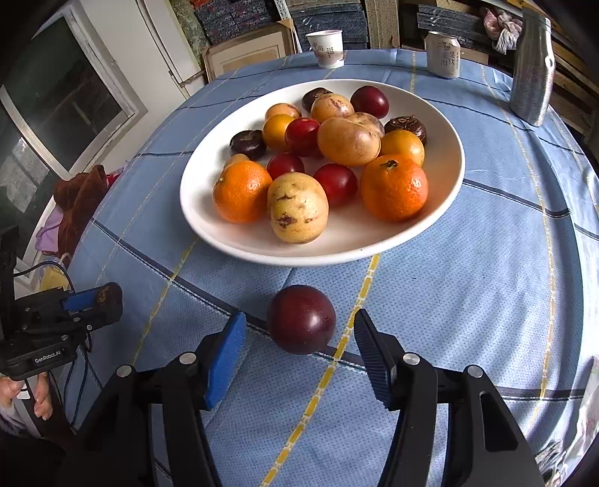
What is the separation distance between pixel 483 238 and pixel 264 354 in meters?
0.18

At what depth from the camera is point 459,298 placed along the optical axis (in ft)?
0.40

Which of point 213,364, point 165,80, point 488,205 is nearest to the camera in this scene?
point 213,364

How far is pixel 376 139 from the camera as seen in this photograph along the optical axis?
0.421 feet

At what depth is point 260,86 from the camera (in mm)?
368

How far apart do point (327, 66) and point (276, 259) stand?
44.7cm

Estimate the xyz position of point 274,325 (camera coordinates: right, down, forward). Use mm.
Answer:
(-14, 37, 119)

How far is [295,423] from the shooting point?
0.11 m

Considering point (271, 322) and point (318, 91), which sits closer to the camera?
point (271, 322)

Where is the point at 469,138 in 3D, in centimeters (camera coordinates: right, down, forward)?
(18.7, -13.1, 18.1)

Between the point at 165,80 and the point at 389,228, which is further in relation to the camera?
the point at 165,80

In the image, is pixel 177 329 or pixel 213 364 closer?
pixel 213 364

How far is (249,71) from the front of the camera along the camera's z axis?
0.46 metres

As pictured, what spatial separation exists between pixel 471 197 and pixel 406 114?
0.364 feet

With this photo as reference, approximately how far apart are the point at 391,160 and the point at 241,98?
1.252 feet

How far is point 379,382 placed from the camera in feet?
0.24

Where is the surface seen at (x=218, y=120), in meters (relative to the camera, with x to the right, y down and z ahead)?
(-0.139, -0.229, 0.325)

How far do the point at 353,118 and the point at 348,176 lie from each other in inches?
2.64

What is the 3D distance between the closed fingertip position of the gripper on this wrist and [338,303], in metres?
0.03

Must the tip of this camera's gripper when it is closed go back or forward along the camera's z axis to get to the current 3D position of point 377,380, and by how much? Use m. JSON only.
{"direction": "back", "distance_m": 0.052}

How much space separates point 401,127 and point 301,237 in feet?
0.45

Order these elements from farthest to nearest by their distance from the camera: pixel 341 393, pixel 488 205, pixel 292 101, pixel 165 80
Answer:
pixel 165 80, pixel 292 101, pixel 488 205, pixel 341 393

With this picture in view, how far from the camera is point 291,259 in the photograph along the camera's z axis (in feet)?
0.40

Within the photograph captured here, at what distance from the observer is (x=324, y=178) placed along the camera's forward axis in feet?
0.49

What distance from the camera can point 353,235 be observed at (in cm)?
14.7

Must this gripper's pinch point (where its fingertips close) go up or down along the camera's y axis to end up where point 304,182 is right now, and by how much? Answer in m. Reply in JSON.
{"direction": "up", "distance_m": 0.078}

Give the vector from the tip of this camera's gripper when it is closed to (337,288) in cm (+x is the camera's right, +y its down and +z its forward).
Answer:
(2.3, -1.5, 1.9)
